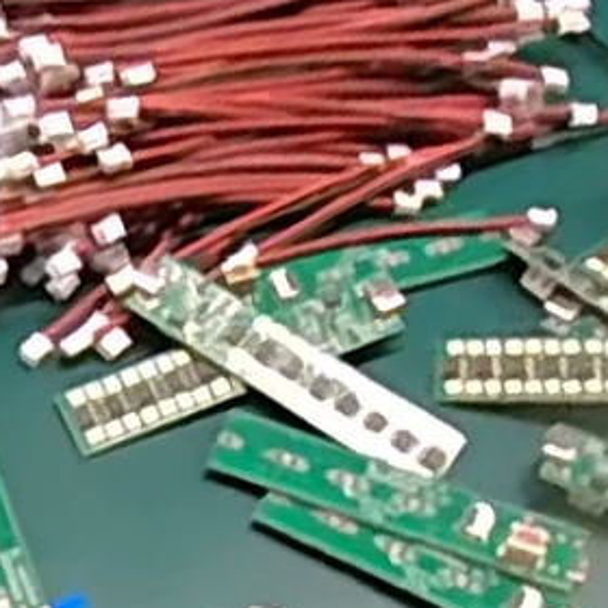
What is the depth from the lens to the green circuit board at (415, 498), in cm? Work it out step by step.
Opposite edges: (214, 438), (586, 565)
Actual span across the view: about 8.8 cm
Apparent span = sqrt((586 - 214)^2 + (565 - 438)^2) = 393 px
Focal length: about 1510 px
Distance = focal length * actual span / apparent span = 1510 * 8.8 / 393 = 33.8 cm
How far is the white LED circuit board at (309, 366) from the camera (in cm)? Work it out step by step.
Opposite edges: (122, 269), (449, 469)
Actual span across the view: about 8.9 cm
Apparent span = sqrt((449 - 122)^2 + (469 - 269)^2) = 383 px
Distance = focal length * actual span / apparent span = 1510 * 8.9 / 383 = 35.1 cm
